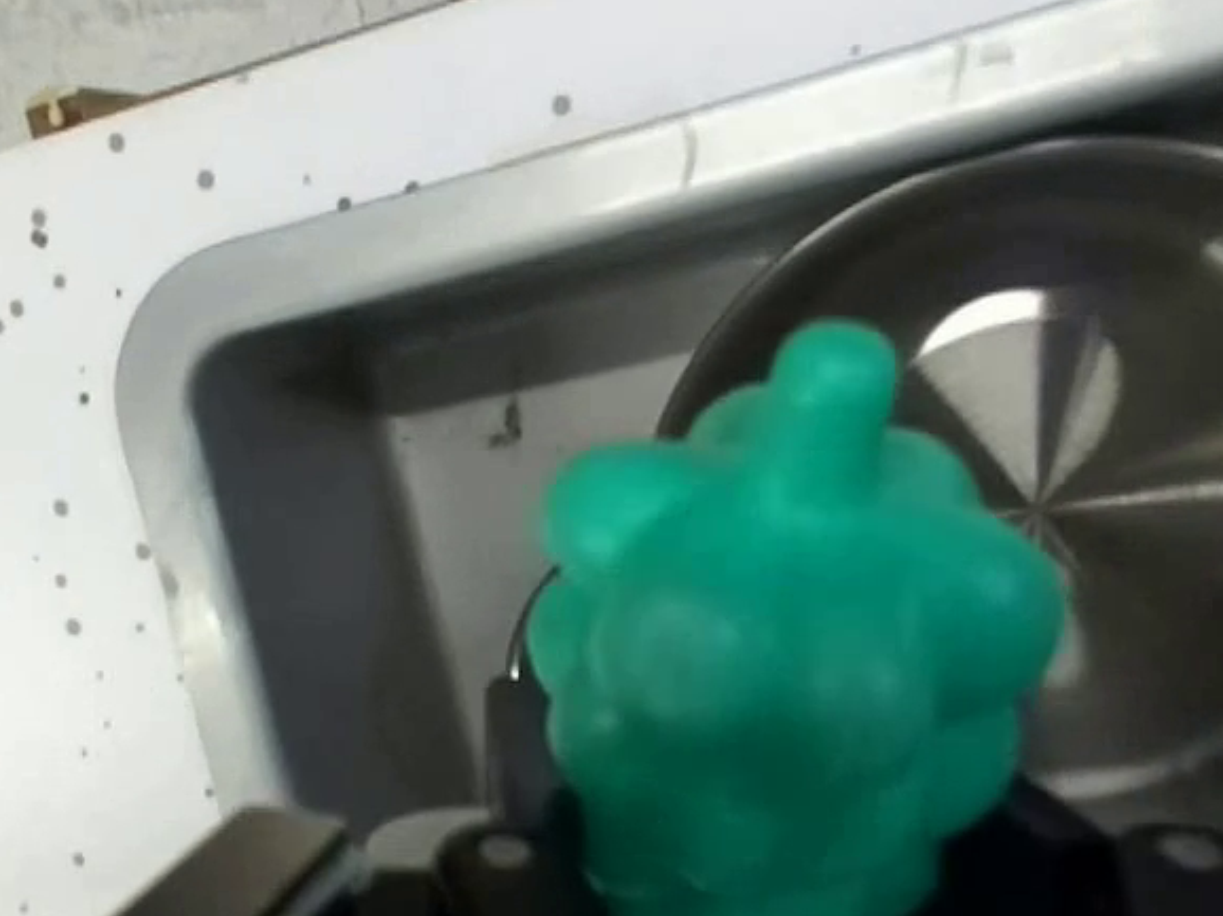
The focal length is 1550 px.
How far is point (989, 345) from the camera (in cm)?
28.4
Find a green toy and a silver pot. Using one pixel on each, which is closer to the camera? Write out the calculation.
Green toy: at (798, 620), depth ≈ 12.6 cm
Silver pot: at (1211, 377), depth ≈ 26.2 cm
Compare the depths: 12.6 < 26.2
Closer to the camera: green toy
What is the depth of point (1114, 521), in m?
0.282
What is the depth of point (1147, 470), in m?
0.278
